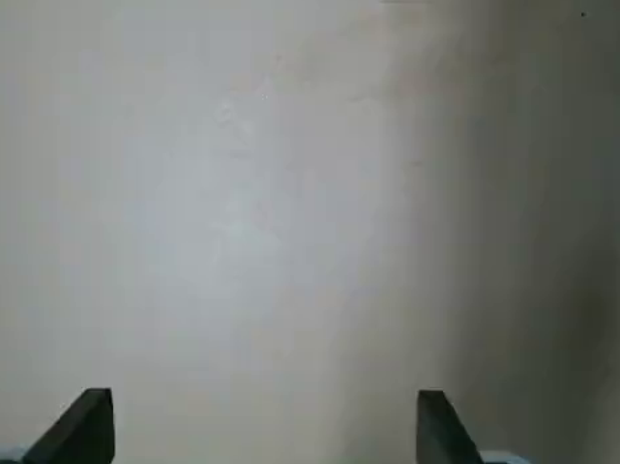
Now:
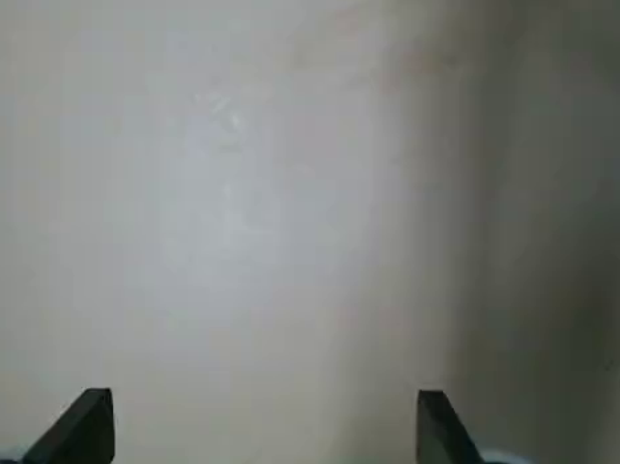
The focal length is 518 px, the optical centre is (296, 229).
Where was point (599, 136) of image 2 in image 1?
[592, 149]
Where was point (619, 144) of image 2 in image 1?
[611, 157]
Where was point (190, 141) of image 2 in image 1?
[198, 147]
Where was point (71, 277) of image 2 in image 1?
[76, 278]
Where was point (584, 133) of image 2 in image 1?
[578, 146]
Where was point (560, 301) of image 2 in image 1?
[554, 308]
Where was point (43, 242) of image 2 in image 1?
[50, 244]
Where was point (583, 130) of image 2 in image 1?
[577, 143]
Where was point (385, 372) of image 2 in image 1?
[383, 377]
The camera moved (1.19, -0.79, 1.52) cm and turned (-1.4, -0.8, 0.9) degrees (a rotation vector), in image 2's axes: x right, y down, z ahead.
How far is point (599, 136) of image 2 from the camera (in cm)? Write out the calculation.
Match in image 1: (592, 149)
Lens distortion: small
With the camera's turn undone = (592, 149) rotated by (1.4, 0.8, -0.9) degrees = (602, 131)
Shift in y = 131 - 136 = -5 px, too small to triangulate
Depth by eye ~ 50.8 cm
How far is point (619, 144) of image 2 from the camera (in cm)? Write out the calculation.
Match in image 1: (611, 157)
Lens distortion: small
With the camera's turn undone = (611, 157) rotated by (1.4, 0.8, -0.9) degrees = (621, 138)
Shift in y = 138 - 144 = -6 px, too small to triangulate
Depth by eye ~ 50.9 cm
